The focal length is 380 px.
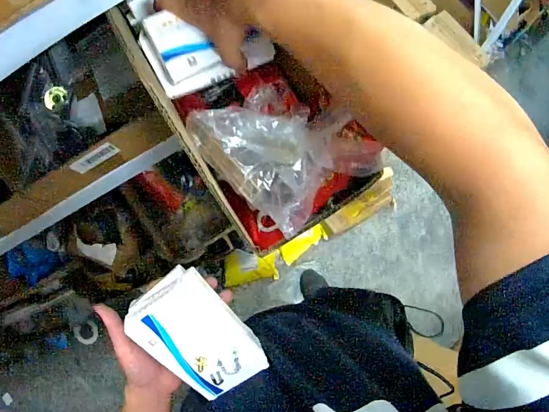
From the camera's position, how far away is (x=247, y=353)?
1.212 feet

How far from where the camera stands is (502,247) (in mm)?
155

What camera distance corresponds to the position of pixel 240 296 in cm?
144.8

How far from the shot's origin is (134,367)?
0.369m

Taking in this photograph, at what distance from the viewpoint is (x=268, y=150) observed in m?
0.353

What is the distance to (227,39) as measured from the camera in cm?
33.8

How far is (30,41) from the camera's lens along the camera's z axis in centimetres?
20.6

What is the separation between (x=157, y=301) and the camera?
0.334m

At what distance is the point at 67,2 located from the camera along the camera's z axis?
20.1 centimetres
